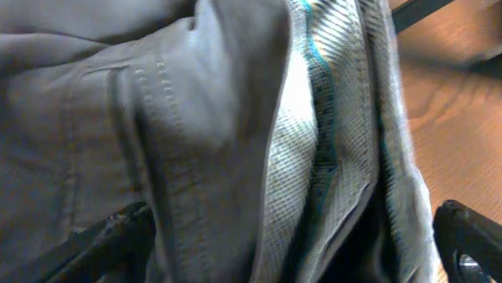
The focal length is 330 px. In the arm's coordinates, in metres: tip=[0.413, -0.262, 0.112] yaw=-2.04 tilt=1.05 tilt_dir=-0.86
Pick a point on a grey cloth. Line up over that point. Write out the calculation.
Grey cloth: at (187, 79)
Spot straight below the gripper: (182, 241)
Offset right in the picture ≈ -0.021 m
Offset up in the picture ≈ 0.080 m
Picture right, in the arm's axes = (cos(yaw), sin(yaw)) = (cos(-2.04), sin(-2.04)) = (-0.452, -0.892)
Picture up, in the arm's axes = (-sin(yaw), cos(yaw)) = (0.892, -0.452)
Move = offset right × picture right + offset up × picture up = -0.021 × (-0.452, -0.892) + 0.080 × (0.892, -0.452) = (0.081, -0.017) m
Goal = tip + move = (0.413, -0.262) + (0.081, -0.017) = (0.494, -0.279) m
Distance to move = √(0.081² + (-0.017)²) = 0.083 m
Lined up before moving (within 0.02 m)? 0.083 ≥ 0.02, so no
